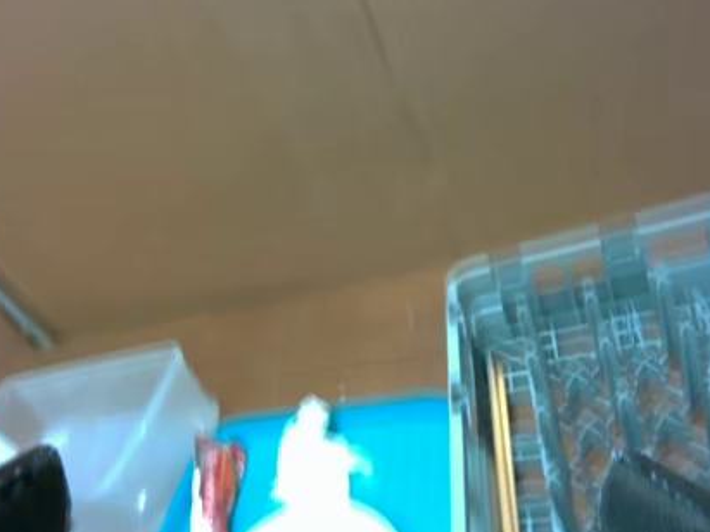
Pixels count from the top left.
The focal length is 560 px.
Point [494, 85] sits 58.5 centimeters from the camera.
The camera is separated from point [686, 254] by 47.6 centimeters.
Point [444, 463] appears at a camera distance of 48.1 centimeters.
